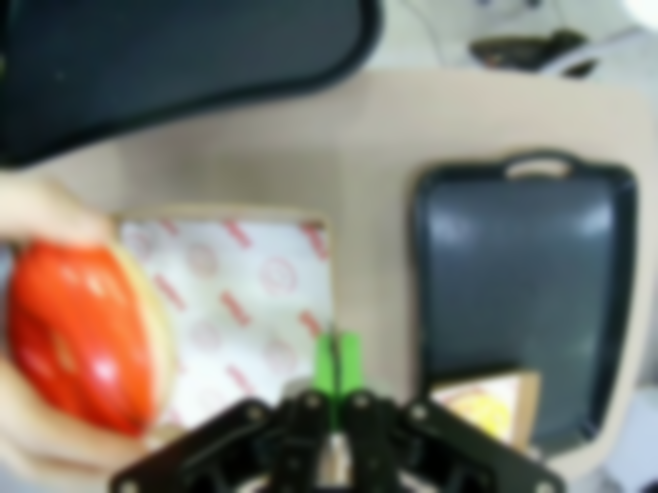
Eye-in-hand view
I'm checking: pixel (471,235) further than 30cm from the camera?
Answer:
yes
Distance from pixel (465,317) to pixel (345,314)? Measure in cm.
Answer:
About 12.8cm, straight-line.
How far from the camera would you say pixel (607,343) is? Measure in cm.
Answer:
Maybe 38.7cm.
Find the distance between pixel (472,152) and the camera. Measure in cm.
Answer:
34.6cm from the camera.
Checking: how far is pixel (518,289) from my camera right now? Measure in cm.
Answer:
Roughly 37.4cm.
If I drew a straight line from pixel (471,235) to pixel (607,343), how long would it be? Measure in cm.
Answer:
About 25.9cm apart.
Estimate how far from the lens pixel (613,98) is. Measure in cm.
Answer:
Somewhere near 32.8cm.
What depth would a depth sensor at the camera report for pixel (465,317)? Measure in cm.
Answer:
Pixel (465,317) sits about 37.8cm away.
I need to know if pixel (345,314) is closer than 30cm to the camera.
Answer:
no
